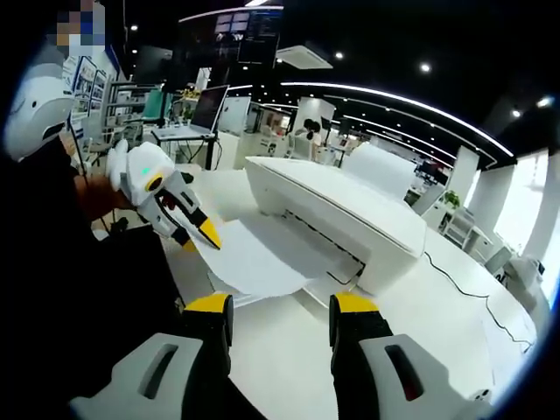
Operator: Quick one: depth of pixel (417, 135) (centimetres)?
Robot: About 419.3 cm.
Operator: Where along the depth axis is the white table at (289, 350), counting from the camera (centimetres)?
Robot: About 19.0 cm.
Operator: How far back from the lens is the white plastic printer at (341, 210) (centimetres)?
Robot: About 26.3 cm.
Operator: Give me the range from the camera to pixel (271, 165). In centimetres, please.
Robot: About 38.4 cm.
Operator: Which one is farther, camera-wise: pixel (339, 73) or pixel (222, 345)?
Robot: Pixel (339, 73).
Operator: Give me the depth of pixel (203, 346). In centimetres, please.
Robot: About 5.2 cm.
Operator: I want to know how far pixel (225, 330) is from the camera. In centimetres, please.
Robot: About 7.4 cm.
Operator: Estimate the camera's range to pixel (406, 137). In centimetres, please.
Robot: About 441.0 cm.
